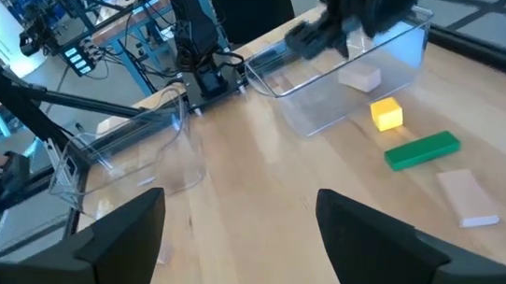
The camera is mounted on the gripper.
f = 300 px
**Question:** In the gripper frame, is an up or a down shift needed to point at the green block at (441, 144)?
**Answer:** down

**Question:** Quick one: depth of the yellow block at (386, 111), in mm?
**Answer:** 408

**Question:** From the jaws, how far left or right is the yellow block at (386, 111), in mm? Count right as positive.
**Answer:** 229

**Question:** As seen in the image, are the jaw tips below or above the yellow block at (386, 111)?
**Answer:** Below.

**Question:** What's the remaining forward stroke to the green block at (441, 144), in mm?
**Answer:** 240

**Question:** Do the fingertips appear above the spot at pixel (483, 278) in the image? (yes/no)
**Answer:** Yes.

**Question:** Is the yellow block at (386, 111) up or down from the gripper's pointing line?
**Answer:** down

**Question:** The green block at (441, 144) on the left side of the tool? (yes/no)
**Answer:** No.

